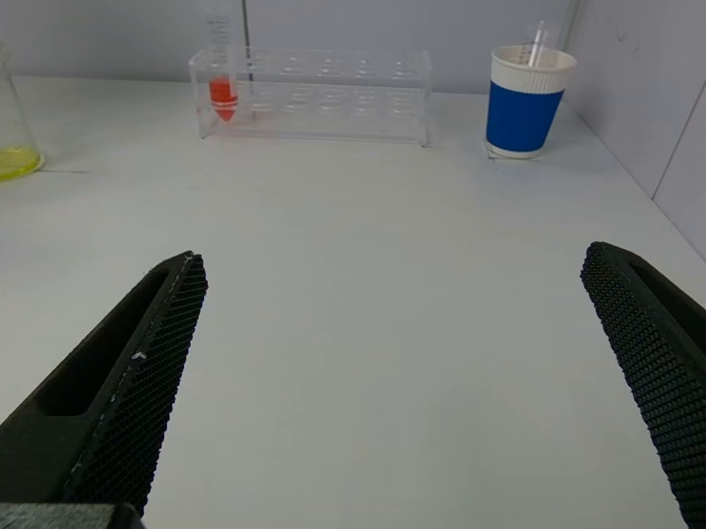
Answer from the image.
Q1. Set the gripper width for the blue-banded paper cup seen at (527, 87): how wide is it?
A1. 64 millimeters.

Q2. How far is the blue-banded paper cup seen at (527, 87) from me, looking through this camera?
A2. 452 millimeters.

